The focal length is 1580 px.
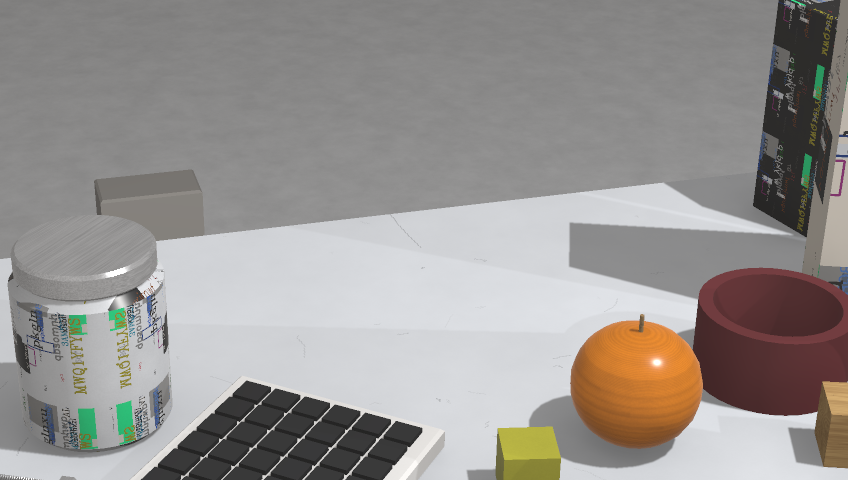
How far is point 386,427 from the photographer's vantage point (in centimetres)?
86.8

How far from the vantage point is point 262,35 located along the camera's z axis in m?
3.828

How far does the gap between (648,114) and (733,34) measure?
1.975ft

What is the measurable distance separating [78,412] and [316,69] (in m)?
2.821

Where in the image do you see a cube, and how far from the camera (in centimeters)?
(527, 454), 82.2 centimeters

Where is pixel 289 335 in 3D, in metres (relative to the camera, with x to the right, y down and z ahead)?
(-0.084, 0.060, 0.985)

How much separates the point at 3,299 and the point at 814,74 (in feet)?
1.846

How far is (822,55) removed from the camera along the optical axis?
1.067 meters

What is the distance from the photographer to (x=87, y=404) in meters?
0.847

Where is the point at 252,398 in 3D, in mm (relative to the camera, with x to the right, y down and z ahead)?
(-97, 89, 888)

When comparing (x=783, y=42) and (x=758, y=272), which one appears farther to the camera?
(x=783, y=42)

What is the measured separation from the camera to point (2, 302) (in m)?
1.016

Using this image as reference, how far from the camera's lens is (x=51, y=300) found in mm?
825

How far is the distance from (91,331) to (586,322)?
331 millimetres

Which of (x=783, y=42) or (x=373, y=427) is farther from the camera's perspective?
(x=783, y=42)

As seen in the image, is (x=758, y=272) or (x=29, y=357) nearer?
(x=29, y=357)

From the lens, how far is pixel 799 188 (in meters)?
1.116

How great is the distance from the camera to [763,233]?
112.6 centimetres
